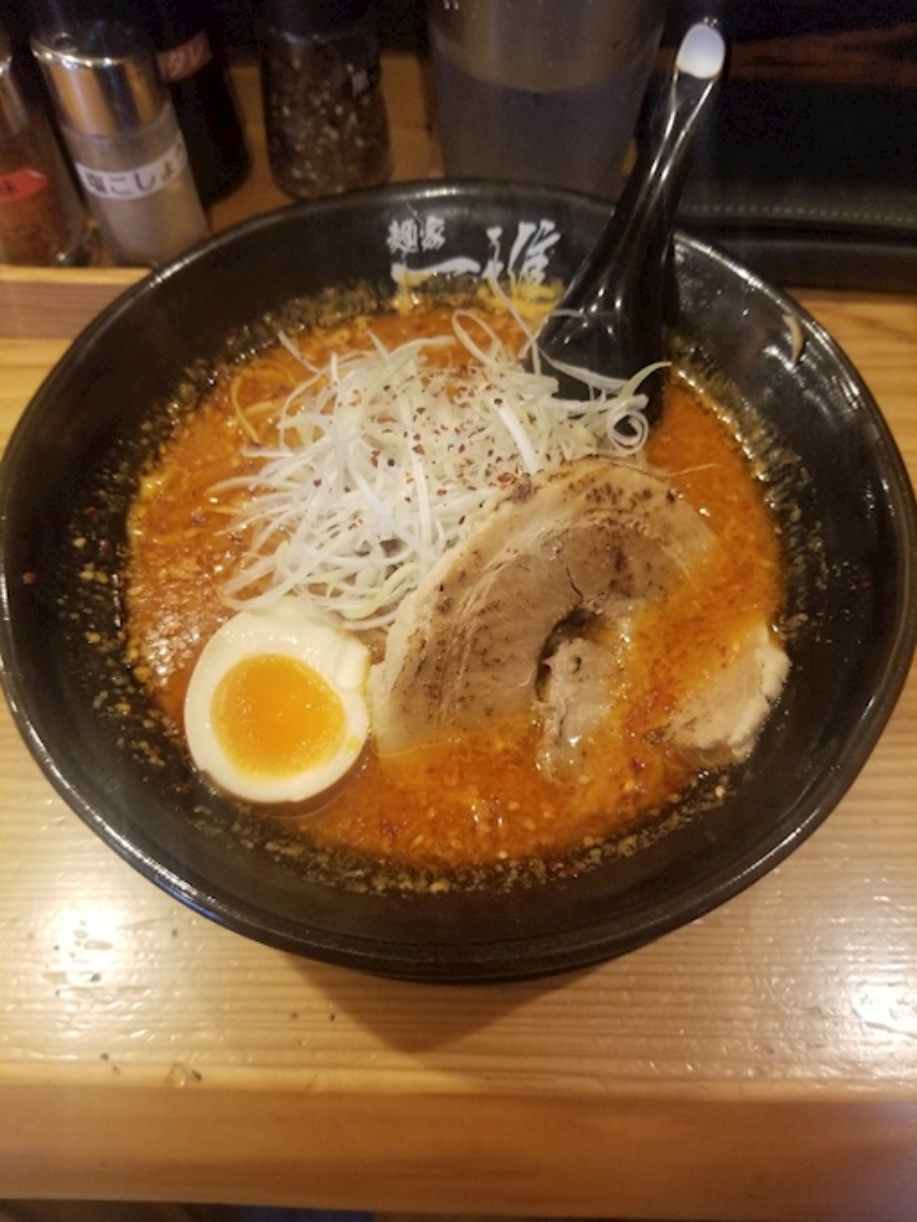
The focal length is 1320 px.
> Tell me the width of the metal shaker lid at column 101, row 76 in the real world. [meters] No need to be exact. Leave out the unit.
0.04
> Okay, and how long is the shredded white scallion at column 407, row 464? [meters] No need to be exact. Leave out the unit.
0.13
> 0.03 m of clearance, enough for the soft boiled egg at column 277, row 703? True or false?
false
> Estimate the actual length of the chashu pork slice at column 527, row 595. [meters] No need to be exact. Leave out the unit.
0.09
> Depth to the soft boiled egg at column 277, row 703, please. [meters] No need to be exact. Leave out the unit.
0.33
